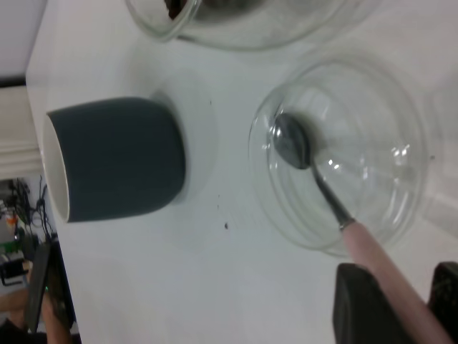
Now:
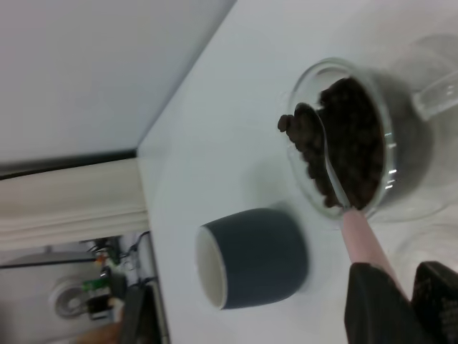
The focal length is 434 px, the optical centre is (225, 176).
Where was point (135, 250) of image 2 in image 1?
[42, 205]
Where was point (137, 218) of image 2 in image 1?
[29, 156]
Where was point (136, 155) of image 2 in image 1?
[25, 83]
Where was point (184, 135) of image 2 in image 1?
[63, 41]
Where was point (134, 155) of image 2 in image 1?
[24, 83]
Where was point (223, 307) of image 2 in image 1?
[69, 219]
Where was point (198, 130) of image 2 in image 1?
[75, 28]
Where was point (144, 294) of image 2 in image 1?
[50, 250]
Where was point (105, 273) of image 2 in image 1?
[18, 236]
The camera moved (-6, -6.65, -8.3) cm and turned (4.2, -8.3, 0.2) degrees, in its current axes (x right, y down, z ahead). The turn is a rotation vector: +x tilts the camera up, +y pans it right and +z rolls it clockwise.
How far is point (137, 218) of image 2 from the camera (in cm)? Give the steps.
Same point in image 1: (29, 156)
Lens distortion: small
Corrected for the turn = (29, 156) rotated by (-4.2, 8.3, -0.2) degrees = (101, 189)
Disparity in x = 101 − 137 = -36 px
Pixels from centre = 101 − 225 = -124 px
Depth = (focal length × move right − pixels from centre × move ahead) ÷ disparity = (434 × (-6) − (-124) × (-8.3)) ÷ (-36) = (-2604 − 1029.2) ÷ (-36) = -3633.2 ÷ (-36) = 100.9 cm
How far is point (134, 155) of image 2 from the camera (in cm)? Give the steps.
Same point in image 1: (24, 83)
Lens distortion: small
Corrected for the turn = (24, 83) rotated by (-4.2, 8.3, -0.2) degrees = (98, 120)
Disparity in x = 98 − 134 = -36 px
Pixels from centre = 98 − 225 = -127 px
Depth = (focal length × move right − pixels from centre × move ahead) ÷ disparity = (434 × (-6) − (-127) × (-8.3)) ÷ (-36) = (-2604 − 1054.1) ÷ (-36) = -3658.1 ÷ (-36) = 101.6 cm
